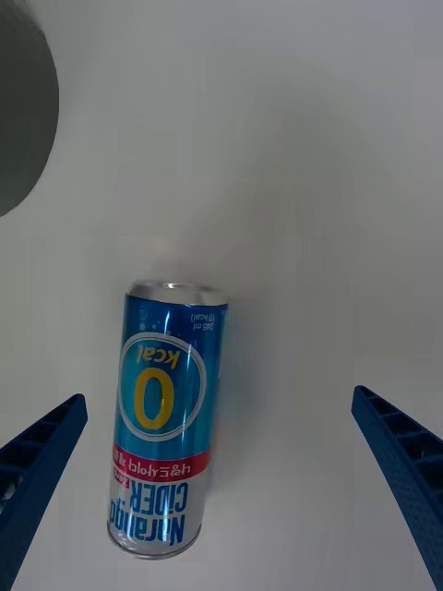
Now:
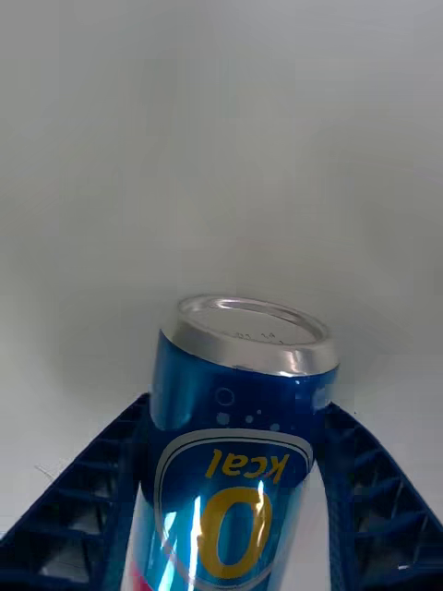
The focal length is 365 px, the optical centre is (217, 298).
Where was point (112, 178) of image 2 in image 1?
[122, 218]
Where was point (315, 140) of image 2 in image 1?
[227, 185]
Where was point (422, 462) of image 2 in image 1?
[319, 396]
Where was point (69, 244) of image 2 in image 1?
[100, 258]
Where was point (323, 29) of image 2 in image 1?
[226, 124]
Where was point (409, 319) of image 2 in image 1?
[295, 290]
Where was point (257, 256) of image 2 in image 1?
[200, 256]
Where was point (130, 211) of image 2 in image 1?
[131, 236]
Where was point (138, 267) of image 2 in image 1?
[136, 268]
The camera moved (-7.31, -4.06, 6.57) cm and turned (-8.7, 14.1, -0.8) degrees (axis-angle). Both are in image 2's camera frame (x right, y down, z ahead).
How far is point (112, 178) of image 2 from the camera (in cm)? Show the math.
In image 1: (122, 218)
Lens distortion: small
Corrected for the turn = (122, 218) rotated by (8.7, -14.1, 0.8) degrees = (11, 143)
Parallax in x = 11 - 112 = -101 px
Pixels from centre = 11 - 217 = -206 px
Depth = (focal length · move right - pixels from centre · move ahead) / parallax = (365 · (-7.31) - (-206) · 6.57) / (-101) = (-2668.15 - (-1353.42)) / (-101) = -1314.73 / (-101) = 13.0 cm
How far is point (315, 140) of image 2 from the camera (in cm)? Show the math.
In image 1: (227, 185)
Lens distortion: small
Corrected for the turn = (227, 185) rotated by (8.7, -14.1, 0.8) degrees = (136, 116)
Parallax in x = 136 - 315 = -179 px
Pixels from centre = 136 - 217 = -81 px
Depth = (focal length · move right - pixels from centre · move ahead) / parallax = (365 · (-7.31) - (-81) · 6.57) / (-179) = (-2668.15 - (-532.17)) / (-179) = -2135.98 / (-179) = 11.9 cm
